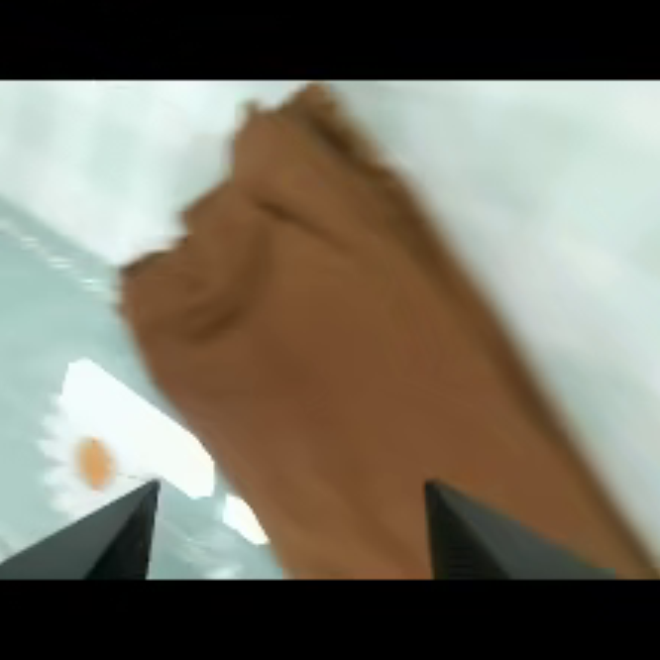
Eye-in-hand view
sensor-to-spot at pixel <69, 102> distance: 42.4cm.
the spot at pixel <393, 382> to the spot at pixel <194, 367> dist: 12.8cm.
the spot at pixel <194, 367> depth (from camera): 39.9cm.
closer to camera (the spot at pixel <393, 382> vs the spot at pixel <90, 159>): The spot at pixel <393, 382>.
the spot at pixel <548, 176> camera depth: 28.2cm.
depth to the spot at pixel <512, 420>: 30.7cm.
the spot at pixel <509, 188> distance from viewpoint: 29.1cm.
